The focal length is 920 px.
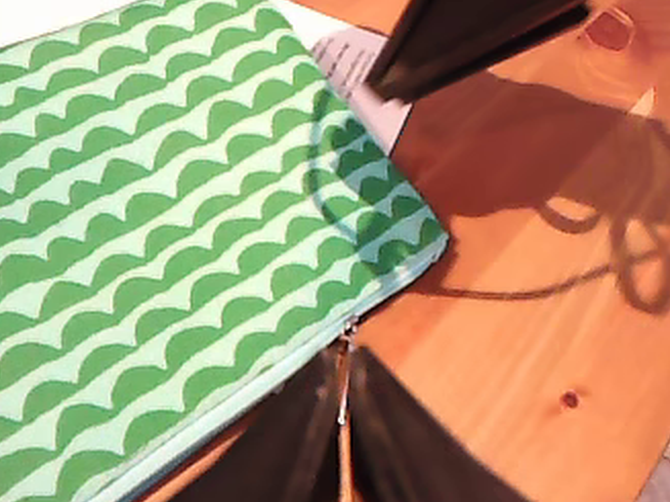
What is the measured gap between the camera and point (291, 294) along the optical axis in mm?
311

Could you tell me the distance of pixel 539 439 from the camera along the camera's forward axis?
323 millimetres

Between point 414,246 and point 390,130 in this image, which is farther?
point 390,130

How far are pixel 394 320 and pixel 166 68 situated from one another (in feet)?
0.41

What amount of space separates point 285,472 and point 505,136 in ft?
1.13

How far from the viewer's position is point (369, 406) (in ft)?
0.37

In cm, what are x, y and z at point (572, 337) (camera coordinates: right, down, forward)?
(8.9, 3.2, 35.5)

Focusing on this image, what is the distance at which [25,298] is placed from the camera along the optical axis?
0.933 ft

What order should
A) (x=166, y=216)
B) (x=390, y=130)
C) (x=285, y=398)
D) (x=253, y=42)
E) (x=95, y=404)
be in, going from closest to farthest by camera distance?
1. (x=285, y=398)
2. (x=95, y=404)
3. (x=166, y=216)
4. (x=253, y=42)
5. (x=390, y=130)

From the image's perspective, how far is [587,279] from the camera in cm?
37.5

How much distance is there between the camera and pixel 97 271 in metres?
0.30

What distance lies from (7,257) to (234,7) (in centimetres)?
13.2

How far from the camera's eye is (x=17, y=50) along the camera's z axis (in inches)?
12.28

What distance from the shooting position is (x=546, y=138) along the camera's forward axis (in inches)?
16.83

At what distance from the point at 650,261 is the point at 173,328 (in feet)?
0.67

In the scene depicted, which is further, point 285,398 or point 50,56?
point 50,56

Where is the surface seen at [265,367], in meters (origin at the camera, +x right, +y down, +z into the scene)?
(-0.022, 0.037, 0.297)

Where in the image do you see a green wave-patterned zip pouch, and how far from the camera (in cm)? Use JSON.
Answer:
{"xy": [33, 228], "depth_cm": 29.3}
